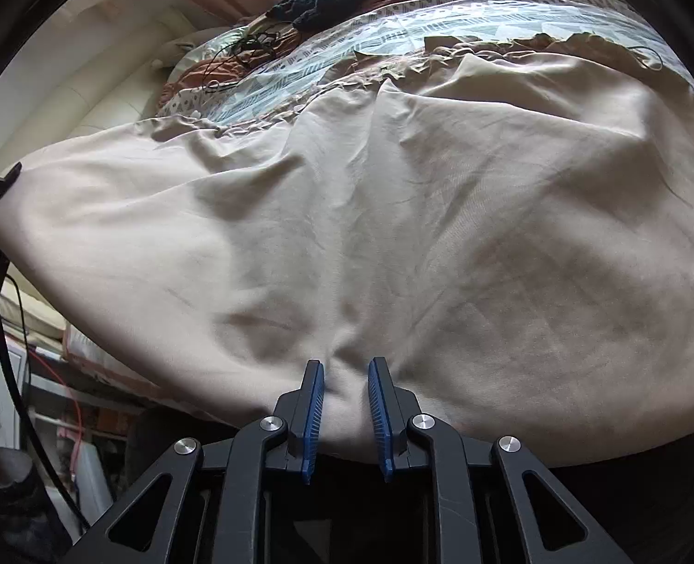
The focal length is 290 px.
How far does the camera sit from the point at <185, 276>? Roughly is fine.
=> About 0.14 m.
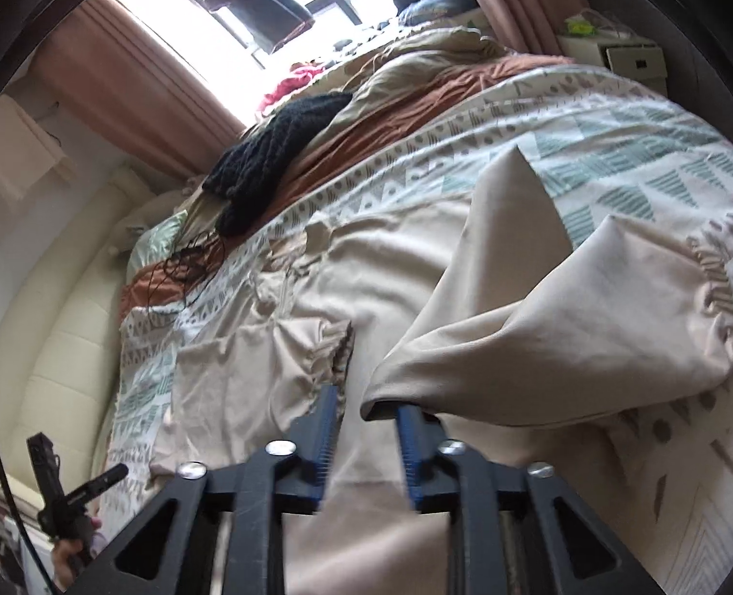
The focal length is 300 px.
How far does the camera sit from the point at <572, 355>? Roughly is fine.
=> About 0.09 m.
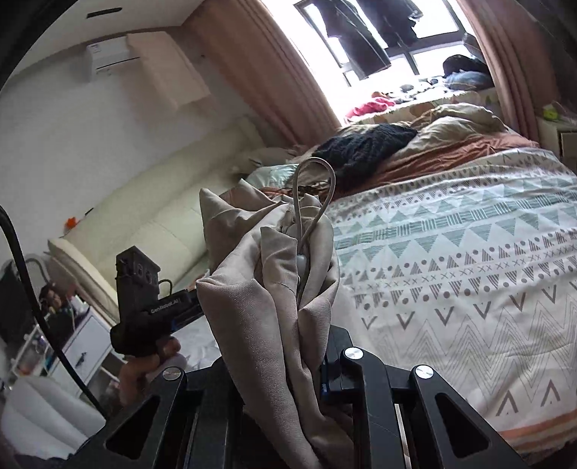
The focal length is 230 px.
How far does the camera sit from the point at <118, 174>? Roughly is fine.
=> About 1.09 m.
